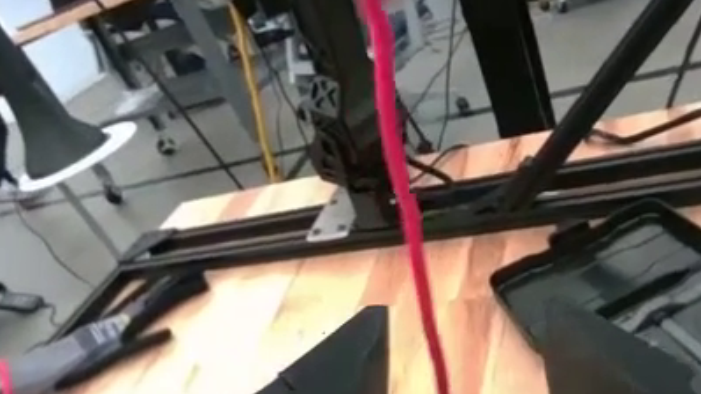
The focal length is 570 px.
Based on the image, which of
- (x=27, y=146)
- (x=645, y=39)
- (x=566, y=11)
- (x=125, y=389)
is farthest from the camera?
(x=566, y=11)

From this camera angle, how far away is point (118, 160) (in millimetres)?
4101

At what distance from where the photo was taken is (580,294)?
0.413 m

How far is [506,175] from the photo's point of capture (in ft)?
1.872

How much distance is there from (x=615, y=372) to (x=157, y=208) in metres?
3.309

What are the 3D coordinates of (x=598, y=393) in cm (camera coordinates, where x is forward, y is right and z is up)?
(7.5, 3.5, -2.8)

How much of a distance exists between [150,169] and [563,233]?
11.793 feet

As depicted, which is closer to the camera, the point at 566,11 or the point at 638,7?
the point at 638,7

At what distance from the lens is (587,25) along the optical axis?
298.3 centimetres

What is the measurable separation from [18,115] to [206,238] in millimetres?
1452

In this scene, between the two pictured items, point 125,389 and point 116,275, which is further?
point 116,275

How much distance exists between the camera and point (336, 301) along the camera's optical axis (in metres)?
0.547

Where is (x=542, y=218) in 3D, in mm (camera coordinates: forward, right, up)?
(509, 177, -20)

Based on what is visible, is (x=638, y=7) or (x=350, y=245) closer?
(x=350, y=245)

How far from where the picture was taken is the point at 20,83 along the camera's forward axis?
1.871 m

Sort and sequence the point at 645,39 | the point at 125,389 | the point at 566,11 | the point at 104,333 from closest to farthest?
the point at 645,39, the point at 125,389, the point at 104,333, the point at 566,11

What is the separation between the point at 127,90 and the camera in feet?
12.539

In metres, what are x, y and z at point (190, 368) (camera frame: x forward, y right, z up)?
(0.552, -0.151, -0.164)

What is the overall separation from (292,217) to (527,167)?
0.995 ft

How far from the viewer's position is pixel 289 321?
1.808 ft

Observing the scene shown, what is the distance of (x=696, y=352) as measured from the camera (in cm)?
31.7

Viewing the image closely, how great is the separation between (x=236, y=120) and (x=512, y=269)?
3.341 m

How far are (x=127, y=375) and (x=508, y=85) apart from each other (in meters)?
0.692
